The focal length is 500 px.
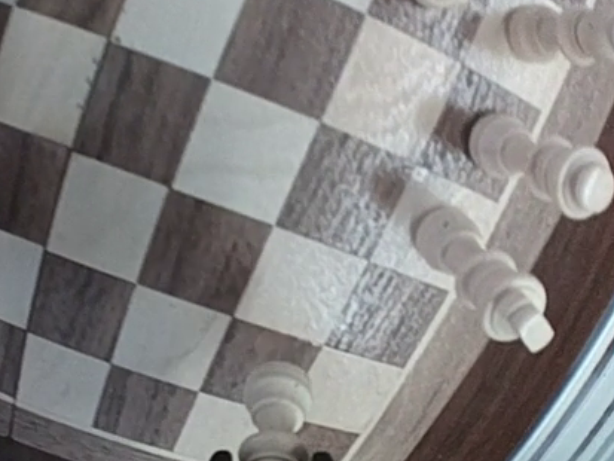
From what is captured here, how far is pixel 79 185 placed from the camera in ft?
0.41

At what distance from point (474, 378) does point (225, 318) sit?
11.5 centimetres

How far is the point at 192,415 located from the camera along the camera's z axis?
15.6 cm

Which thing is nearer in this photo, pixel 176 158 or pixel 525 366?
pixel 176 158

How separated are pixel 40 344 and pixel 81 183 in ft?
0.18

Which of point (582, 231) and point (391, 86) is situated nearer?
point (391, 86)

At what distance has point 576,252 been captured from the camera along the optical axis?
183mm

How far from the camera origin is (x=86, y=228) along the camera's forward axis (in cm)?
12.8

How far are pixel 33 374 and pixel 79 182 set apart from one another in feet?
0.23

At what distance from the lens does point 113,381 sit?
0.483ft

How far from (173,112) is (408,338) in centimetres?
9.8

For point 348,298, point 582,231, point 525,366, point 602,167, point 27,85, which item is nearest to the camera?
point 602,167

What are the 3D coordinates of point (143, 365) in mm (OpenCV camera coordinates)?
(-50, 42, 146)

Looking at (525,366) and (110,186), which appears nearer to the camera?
(110,186)

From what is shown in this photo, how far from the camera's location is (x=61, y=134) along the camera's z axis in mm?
118

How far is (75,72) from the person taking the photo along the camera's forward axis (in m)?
0.11

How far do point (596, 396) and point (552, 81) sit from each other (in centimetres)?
16.7

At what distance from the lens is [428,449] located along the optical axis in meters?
0.21

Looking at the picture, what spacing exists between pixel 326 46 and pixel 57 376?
0.426 ft

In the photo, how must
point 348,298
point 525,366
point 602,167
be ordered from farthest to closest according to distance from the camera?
point 525,366 → point 348,298 → point 602,167

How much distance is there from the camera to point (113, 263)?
133mm

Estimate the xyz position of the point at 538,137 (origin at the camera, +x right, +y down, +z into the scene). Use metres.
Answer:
(0.069, -0.027, 0.137)

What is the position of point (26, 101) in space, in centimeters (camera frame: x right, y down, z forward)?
(-7.3, -3.3, 11.3)
